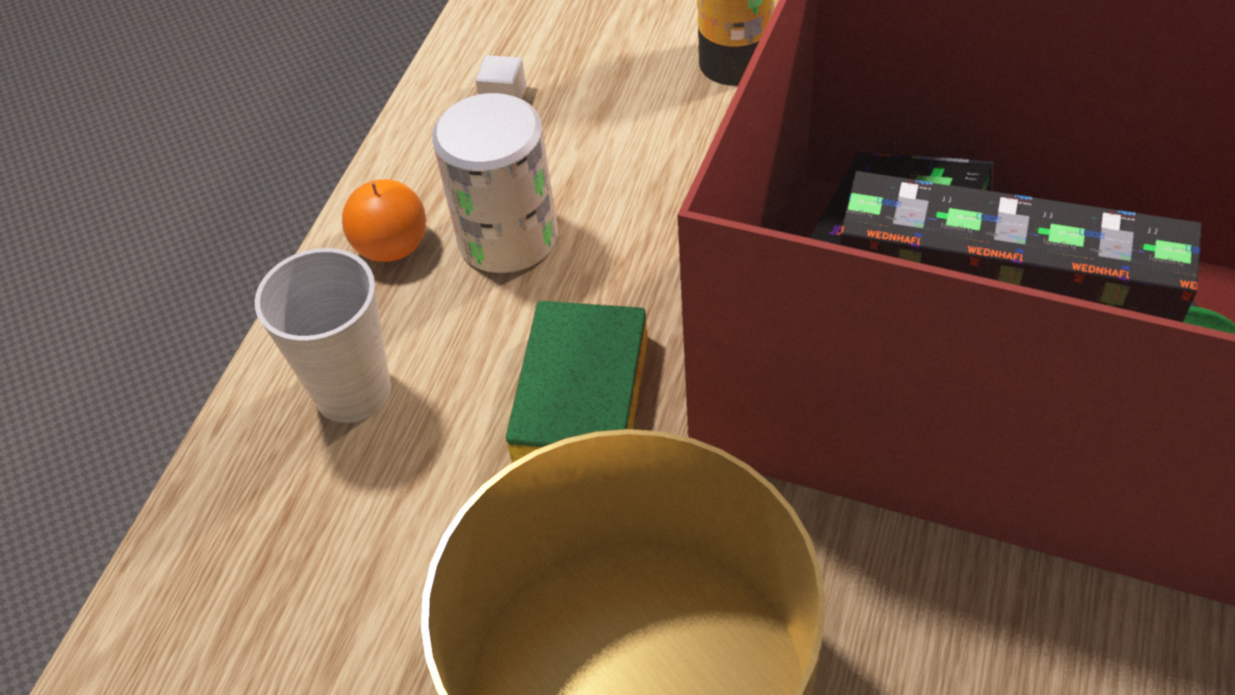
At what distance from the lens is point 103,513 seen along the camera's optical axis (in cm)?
182.1

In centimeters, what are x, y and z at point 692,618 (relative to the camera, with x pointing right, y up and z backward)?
(4.3, -15.7, -76.4)

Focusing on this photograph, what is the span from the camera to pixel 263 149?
2.25 metres

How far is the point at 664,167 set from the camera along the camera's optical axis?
3.277 feet

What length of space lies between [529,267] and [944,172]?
0.29 metres

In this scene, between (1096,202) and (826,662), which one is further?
(1096,202)

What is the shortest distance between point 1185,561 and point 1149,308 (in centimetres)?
14.2

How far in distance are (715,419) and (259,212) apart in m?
1.53

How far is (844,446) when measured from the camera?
767mm

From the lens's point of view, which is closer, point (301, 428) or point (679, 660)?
point (679, 660)

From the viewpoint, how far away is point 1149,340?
0.61m

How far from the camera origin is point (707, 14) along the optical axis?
1006 millimetres

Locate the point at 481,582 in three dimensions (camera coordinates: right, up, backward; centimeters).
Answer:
(-7.6, -13.2, -73.8)

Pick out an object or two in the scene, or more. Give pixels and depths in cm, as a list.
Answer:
- can [497, 182]: 86.8 cm
- cube [501, 76]: 103.0 cm

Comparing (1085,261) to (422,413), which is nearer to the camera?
(1085,261)

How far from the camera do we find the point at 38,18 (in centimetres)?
252.4

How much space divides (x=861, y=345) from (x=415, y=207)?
376mm

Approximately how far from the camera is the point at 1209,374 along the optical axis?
2.012ft
